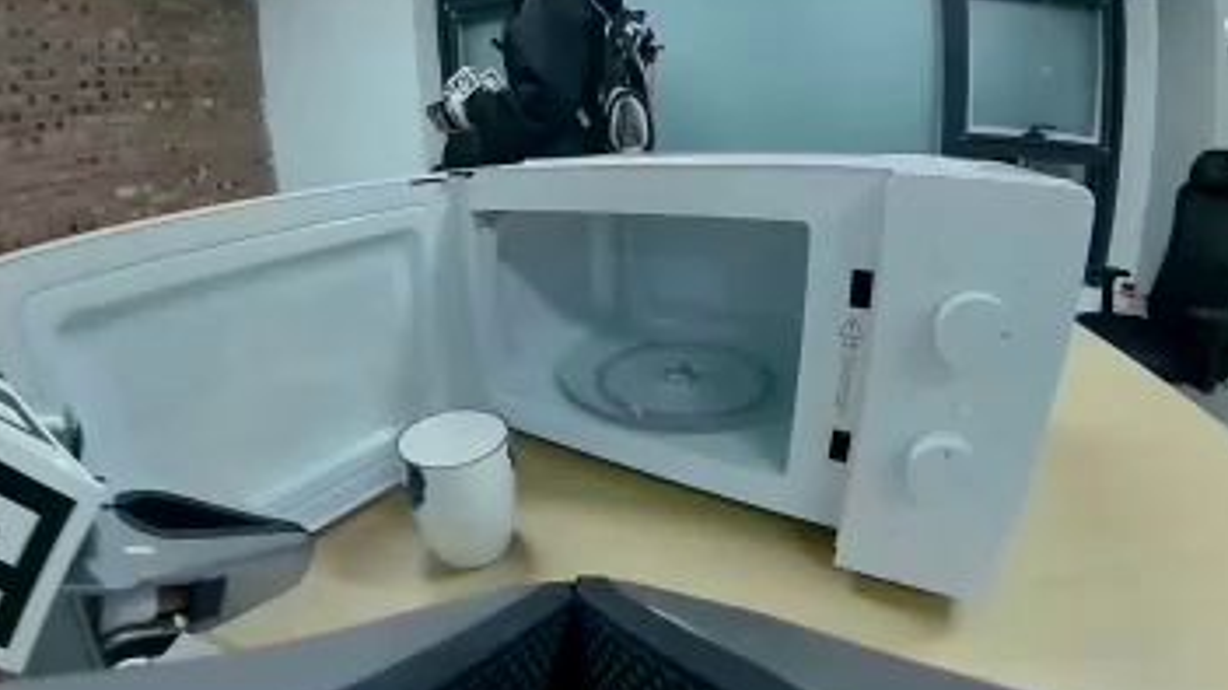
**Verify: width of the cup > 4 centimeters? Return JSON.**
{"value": true}

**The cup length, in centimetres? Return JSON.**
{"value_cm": 10.8}

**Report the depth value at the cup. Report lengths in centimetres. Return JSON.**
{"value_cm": 31.5}

